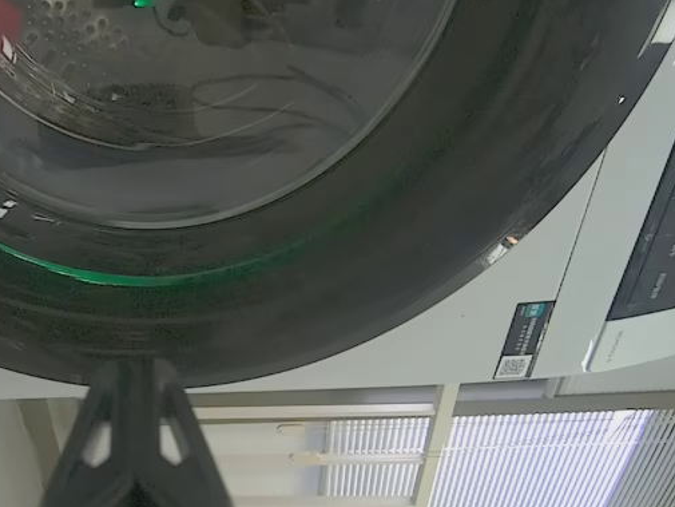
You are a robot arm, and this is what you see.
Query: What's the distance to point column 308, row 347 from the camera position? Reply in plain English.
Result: It's roughly 37.9 cm from the lens.
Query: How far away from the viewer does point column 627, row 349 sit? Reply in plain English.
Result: The camera is 49.6 cm from point column 627, row 349.
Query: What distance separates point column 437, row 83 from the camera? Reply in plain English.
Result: 34.5 cm.
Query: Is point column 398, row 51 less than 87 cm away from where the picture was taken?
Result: yes
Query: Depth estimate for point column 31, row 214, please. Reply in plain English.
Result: Its depth is about 32.8 cm.
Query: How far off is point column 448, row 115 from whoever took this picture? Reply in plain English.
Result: Maybe 34.7 cm.
